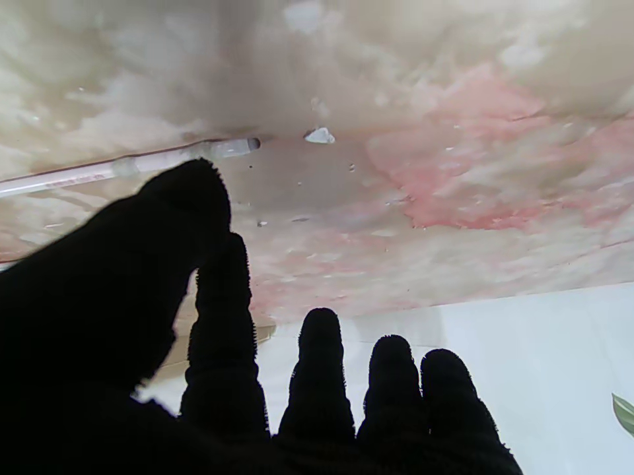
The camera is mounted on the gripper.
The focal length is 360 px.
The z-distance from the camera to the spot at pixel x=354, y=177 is 0.219 m.
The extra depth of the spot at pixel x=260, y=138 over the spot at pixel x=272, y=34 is 0.050 m.
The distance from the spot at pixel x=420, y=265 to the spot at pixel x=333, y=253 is 0.109 m.
